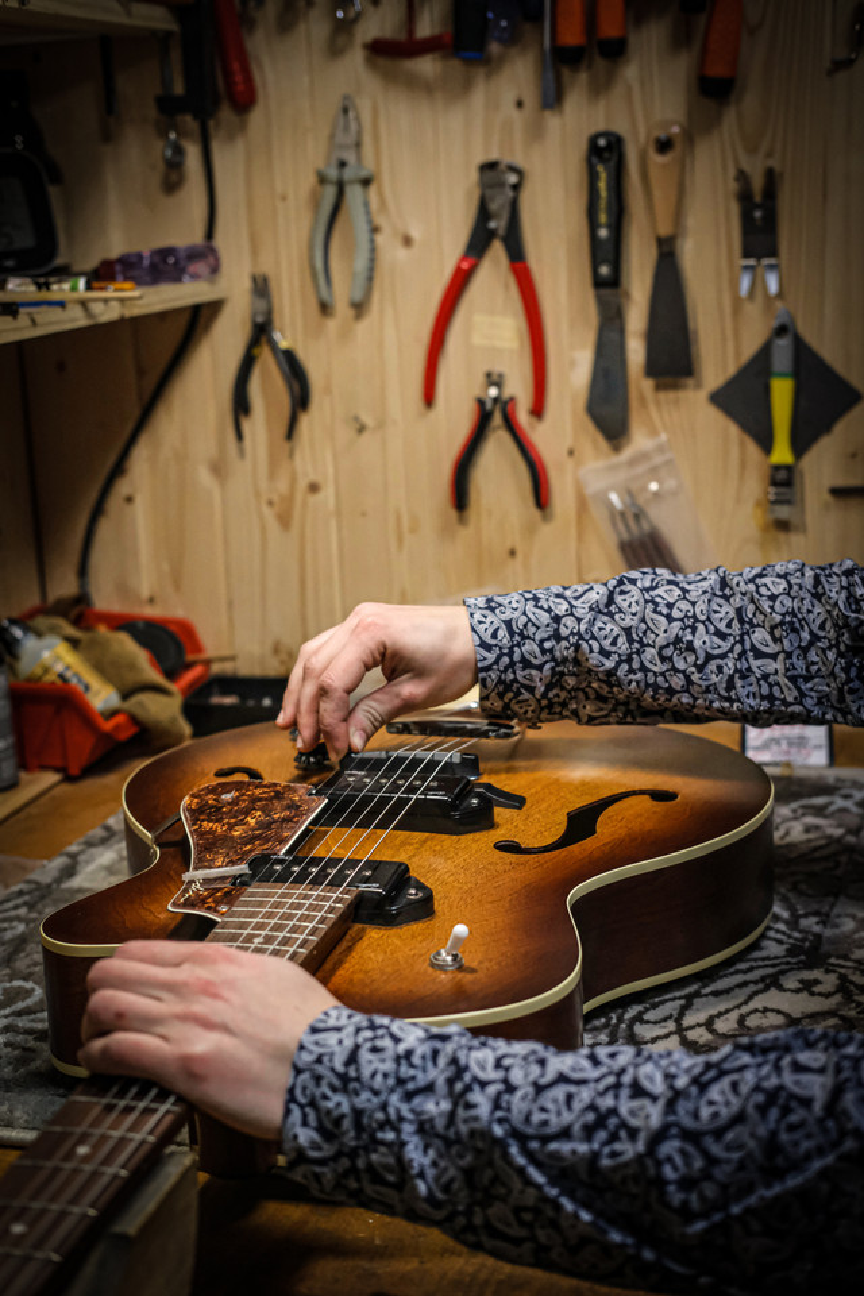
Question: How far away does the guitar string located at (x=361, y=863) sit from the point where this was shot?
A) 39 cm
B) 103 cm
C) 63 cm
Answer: B

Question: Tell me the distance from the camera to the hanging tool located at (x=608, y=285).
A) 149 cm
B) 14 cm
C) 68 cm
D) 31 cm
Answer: A

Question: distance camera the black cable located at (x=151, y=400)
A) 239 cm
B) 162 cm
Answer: B

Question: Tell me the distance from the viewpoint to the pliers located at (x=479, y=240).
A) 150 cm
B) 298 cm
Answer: A

